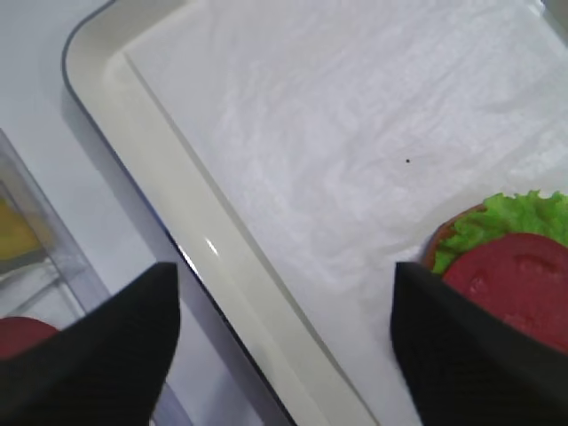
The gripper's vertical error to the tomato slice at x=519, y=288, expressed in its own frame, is 4.7 cm down.
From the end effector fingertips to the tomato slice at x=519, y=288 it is 14.0 cm.
